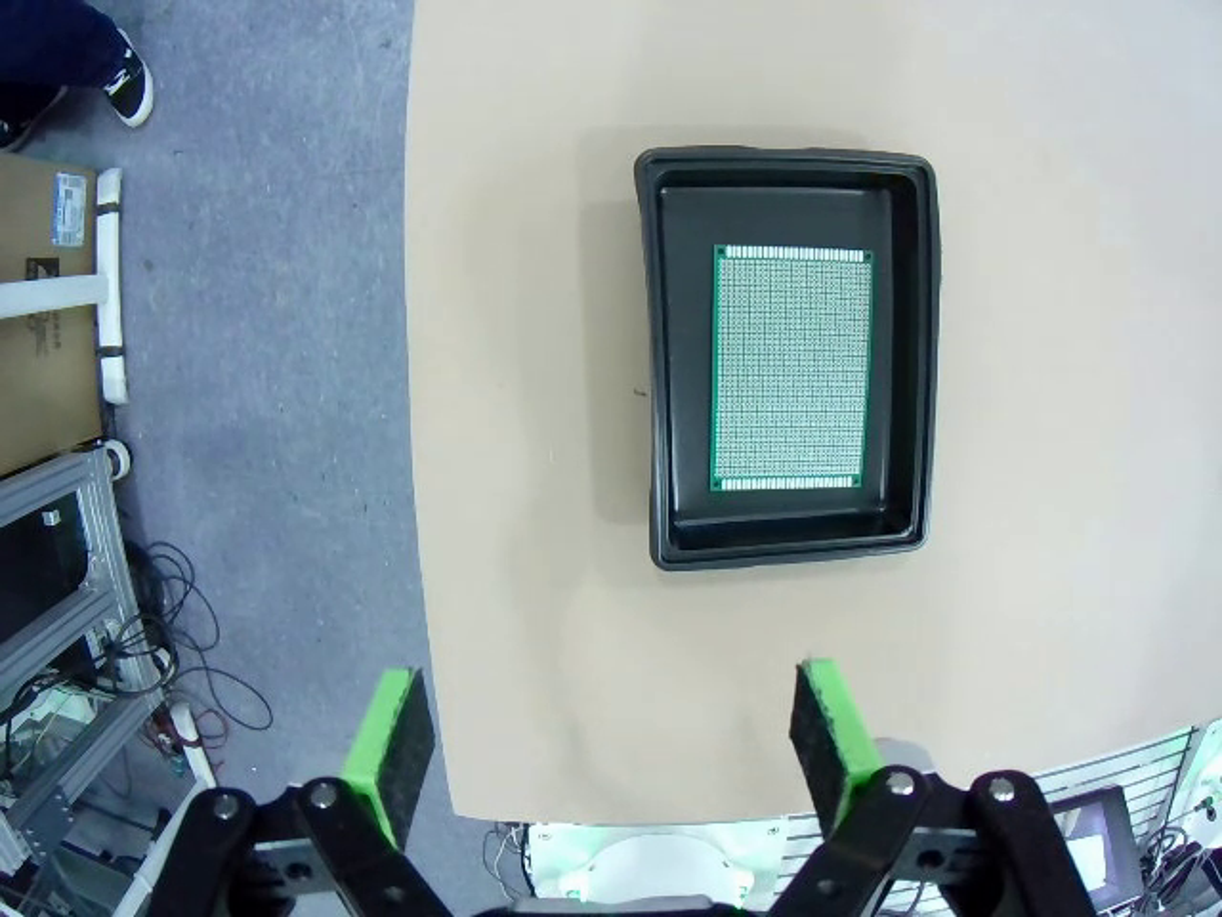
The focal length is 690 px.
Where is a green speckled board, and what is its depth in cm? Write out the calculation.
Location: (793, 369)
Edge pixels: (792, 247), (792, 488)
Span in pixels = 488 - 247 = 241 px
Real span: about 11.9 cm
Depth = focal length * real span / span in pixels = 690 * 11.9 / 241 = 34.1 cm
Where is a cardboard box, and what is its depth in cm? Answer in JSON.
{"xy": [48, 392], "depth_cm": 101.8}
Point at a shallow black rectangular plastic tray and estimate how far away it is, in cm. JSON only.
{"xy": [657, 381], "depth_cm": 29.2}
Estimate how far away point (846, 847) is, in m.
0.079
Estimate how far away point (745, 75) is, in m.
0.287
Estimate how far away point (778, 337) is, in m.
0.320
